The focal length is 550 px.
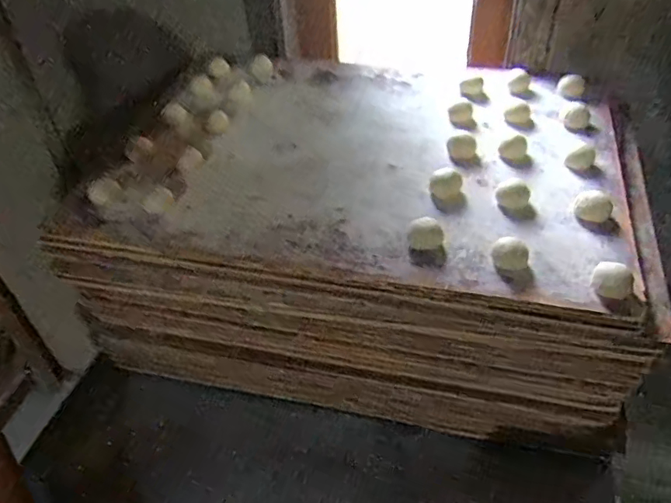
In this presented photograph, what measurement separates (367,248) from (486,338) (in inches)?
5.49

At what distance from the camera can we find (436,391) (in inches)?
22.91

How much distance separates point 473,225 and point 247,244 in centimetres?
22.4

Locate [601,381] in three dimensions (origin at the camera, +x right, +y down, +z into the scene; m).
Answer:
(0.250, 0.122, 0.515)

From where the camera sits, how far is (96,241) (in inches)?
22.45

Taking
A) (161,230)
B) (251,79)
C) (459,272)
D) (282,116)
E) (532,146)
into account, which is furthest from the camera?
(251,79)

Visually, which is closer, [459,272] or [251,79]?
[459,272]

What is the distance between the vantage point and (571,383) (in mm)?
527

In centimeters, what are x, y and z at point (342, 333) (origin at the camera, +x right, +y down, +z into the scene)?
(0.8, 8.3, 55.7)

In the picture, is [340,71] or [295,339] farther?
[340,71]

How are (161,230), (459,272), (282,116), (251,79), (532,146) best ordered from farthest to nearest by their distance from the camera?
(251,79)
(282,116)
(532,146)
(161,230)
(459,272)

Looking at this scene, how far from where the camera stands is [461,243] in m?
0.52

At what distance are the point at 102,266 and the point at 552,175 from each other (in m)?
0.50

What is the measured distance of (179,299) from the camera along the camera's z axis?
0.59 meters

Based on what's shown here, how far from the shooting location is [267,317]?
57.0 cm

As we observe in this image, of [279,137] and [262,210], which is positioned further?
[279,137]

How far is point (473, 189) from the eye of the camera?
58.1cm

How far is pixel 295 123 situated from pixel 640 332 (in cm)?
45.0

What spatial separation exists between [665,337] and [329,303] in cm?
29.4

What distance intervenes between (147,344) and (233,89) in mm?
367

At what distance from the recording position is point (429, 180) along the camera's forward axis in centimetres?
59.1

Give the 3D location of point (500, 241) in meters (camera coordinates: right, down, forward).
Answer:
(0.150, -0.009, 0.498)

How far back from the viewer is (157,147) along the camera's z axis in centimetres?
66.2
